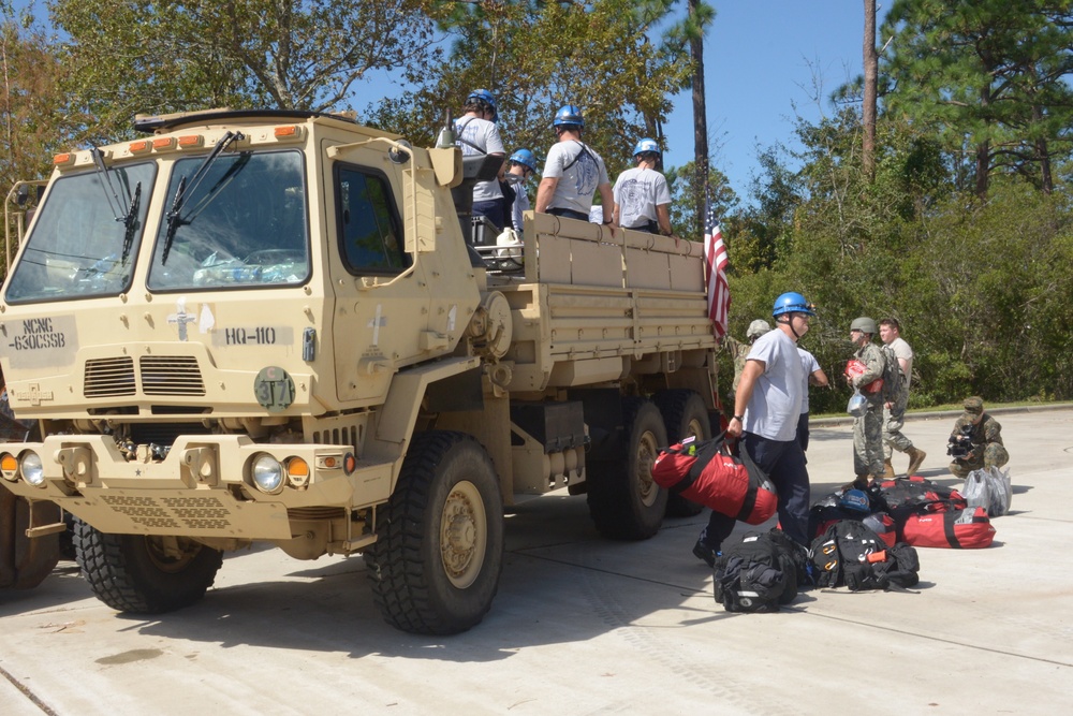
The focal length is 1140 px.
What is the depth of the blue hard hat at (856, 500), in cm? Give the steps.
Endpoints: (839, 502), (870, 502)
Actual span ≈ 22.6 cm
Apparent span = 870 − 839 = 31 px
Distance from the camera = focal length × actual span / apparent span = 1140 × 22.6 / 31 = 831.1 cm
